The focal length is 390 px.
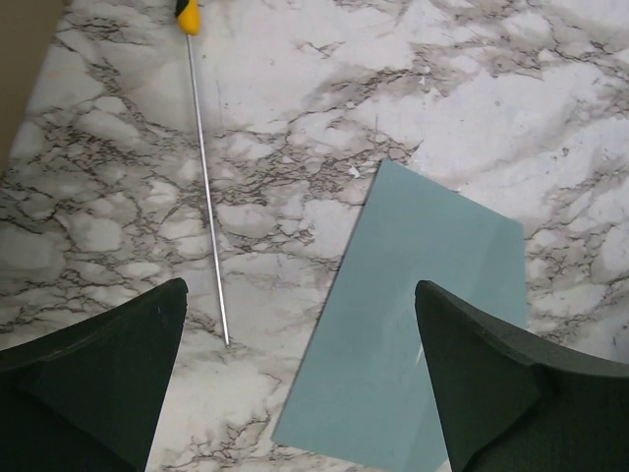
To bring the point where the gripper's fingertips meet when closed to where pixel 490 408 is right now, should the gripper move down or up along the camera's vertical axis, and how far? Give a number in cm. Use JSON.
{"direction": "down", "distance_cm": 1.9}

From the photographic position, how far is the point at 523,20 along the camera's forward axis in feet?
0.990

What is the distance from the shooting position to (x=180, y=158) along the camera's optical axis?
252 millimetres

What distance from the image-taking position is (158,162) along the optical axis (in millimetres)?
249

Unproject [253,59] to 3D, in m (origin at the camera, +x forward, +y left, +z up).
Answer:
(0.258, 0.044, 0.122)

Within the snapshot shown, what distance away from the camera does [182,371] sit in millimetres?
261

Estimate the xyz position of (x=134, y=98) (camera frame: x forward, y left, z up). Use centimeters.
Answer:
(24.3, 11.7, 9.0)

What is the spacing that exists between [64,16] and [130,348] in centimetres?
23.3

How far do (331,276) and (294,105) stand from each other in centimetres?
12.3

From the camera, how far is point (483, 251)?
1.008 feet

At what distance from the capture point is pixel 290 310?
275mm

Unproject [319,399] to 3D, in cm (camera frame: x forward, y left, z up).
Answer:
(28.5, -0.2, -11.8)

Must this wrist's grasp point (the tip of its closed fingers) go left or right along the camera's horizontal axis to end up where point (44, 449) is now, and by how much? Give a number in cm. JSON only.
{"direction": "left", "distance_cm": 4.5}

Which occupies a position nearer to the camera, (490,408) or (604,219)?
(490,408)

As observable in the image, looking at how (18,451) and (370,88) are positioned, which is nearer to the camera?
(18,451)

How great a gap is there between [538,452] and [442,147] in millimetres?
256

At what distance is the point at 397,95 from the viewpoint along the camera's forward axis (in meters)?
0.282

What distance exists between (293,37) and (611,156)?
28.8cm

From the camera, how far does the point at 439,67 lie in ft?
0.946

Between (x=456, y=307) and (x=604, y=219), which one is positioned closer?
(x=456, y=307)

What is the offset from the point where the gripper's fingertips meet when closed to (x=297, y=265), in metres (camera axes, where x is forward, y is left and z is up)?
(0.125, 0.008, 0.002)

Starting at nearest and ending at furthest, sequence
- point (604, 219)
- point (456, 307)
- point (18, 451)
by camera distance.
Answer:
point (18, 451) < point (456, 307) < point (604, 219)

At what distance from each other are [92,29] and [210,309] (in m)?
0.191

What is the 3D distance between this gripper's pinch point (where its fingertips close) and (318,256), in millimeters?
128

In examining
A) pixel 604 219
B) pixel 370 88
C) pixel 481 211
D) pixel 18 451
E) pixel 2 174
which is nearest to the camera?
pixel 18 451

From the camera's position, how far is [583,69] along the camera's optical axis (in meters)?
0.317

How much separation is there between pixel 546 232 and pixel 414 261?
12.3 centimetres
